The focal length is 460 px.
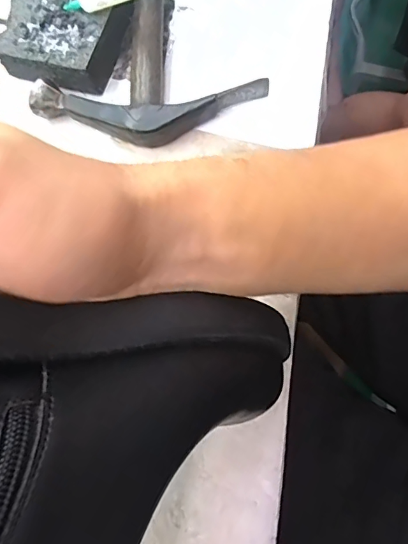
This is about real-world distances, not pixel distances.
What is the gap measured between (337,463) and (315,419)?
38 mm

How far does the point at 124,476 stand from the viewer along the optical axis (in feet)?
0.595

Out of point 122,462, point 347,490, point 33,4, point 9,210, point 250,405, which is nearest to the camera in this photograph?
point 9,210

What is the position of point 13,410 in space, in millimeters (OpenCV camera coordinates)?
(-56, 40, 150)

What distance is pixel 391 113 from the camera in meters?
0.743

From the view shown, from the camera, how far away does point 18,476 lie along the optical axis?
143mm

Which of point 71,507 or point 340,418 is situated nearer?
point 71,507

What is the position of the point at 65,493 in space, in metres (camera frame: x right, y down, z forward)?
(-0.043, 0.069, 0.163)

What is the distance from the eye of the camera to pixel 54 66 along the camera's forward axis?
1.066 ft

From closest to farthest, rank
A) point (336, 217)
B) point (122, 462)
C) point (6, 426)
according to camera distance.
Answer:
point (6, 426)
point (122, 462)
point (336, 217)

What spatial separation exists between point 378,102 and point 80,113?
61.6cm

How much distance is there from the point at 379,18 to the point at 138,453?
1.371m

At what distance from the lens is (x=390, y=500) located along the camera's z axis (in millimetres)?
384

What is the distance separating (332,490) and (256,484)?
124 mm

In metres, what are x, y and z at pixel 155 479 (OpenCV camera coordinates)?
(-0.017, 0.077, 0.190)

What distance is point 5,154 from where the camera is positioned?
12.9 cm

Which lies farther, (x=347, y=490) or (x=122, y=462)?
(x=347, y=490)

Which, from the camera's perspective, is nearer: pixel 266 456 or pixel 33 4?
pixel 266 456

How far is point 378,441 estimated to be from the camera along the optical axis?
0.409m

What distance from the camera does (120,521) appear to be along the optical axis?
17.5cm

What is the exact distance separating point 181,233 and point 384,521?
328 mm

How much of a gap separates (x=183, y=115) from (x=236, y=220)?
0.168 metres

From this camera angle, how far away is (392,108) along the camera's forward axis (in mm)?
743
